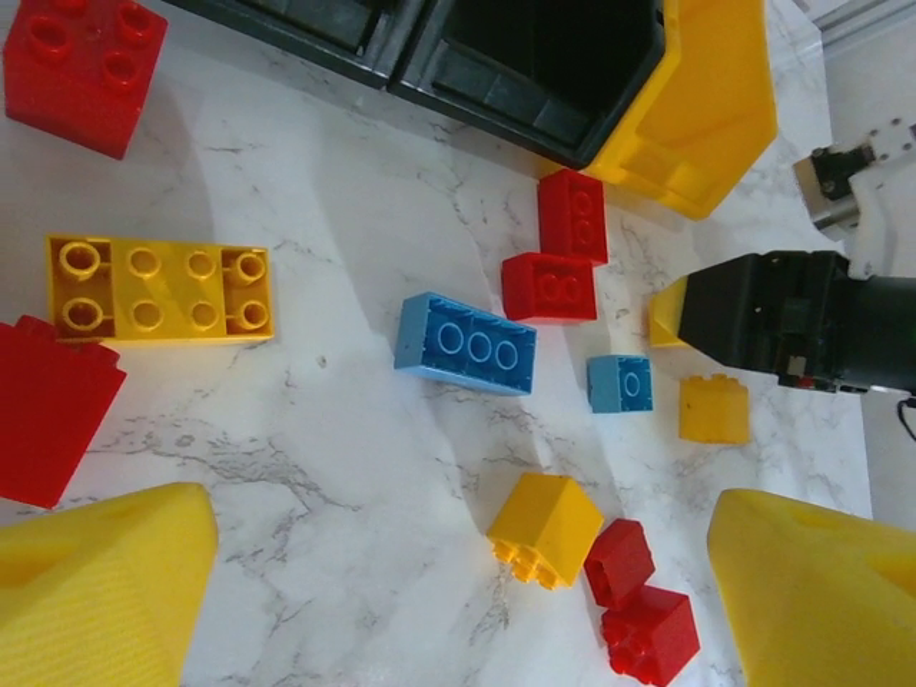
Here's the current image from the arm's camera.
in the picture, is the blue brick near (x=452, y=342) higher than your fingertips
Yes.
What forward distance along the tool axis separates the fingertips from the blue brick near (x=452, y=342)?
About 13.9 cm.
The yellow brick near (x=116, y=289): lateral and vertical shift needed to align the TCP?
Left 10.2 cm, up 0.5 cm.
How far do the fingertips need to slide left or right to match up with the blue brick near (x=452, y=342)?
Left 0.5 cm.
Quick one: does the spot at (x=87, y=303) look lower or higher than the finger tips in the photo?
Higher.
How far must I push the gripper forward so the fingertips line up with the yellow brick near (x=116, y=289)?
About 8.0 cm.
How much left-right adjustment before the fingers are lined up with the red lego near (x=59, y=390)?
Left 10.4 cm.
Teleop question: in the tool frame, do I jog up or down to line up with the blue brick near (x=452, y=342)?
Down.
